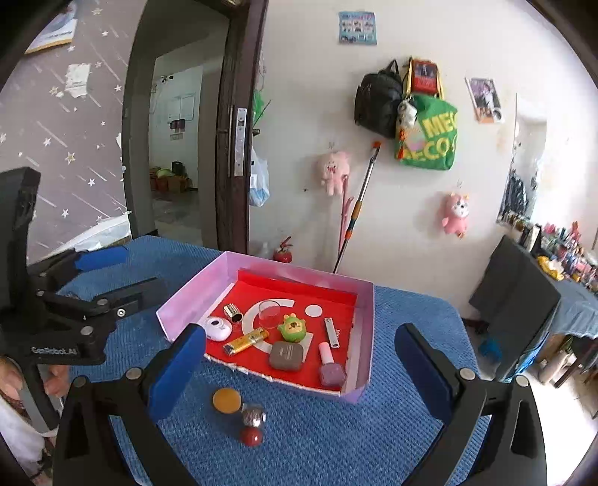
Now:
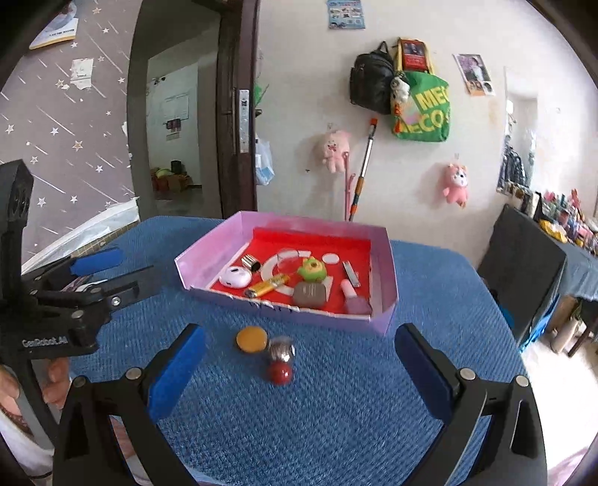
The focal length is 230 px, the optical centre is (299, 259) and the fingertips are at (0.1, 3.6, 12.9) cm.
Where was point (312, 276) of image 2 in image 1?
[290, 336]
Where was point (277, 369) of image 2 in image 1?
[248, 432]
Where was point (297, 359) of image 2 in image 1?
[268, 422]
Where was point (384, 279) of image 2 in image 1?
[363, 342]
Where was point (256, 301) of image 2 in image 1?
[232, 367]
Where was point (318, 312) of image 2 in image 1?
[290, 384]
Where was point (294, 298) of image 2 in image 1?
[271, 359]
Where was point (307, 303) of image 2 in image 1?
[282, 367]
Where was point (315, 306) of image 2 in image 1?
[289, 371]
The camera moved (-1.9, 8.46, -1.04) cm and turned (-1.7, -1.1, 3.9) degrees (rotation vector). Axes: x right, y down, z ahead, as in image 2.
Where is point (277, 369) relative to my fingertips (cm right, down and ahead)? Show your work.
Same point in image 1: (248, 432)
Lens distortion: too large to triangulate
Depth by eye ≈ 22.2 cm
Right of the camera ≈ -2.4 cm
Down from the camera ≈ 11.6 cm
From the fingertips = (right, down, depth) - fingertips = (-2.4, 11.6, 22.2) - (0.1, 3.6, 12.9) = (-2.5, 8.0, 9.3) cm
Between the fingers? no
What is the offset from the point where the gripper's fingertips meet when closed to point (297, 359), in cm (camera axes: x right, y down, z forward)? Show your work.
Same point in image 1: (268, 422)
Lens distortion: too large to triangulate
Depth by eye ≈ 25.4 cm
Right of the camera ≈ -0.3 cm
Down from the camera ≈ 11.8 cm
From the fingertips = (right, down, depth) - fingertips = (-0.3, 11.8, 25.4) - (0.1, 3.6, 12.9) = (-0.4, 8.2, 12.5) cm
Between the fingers? no
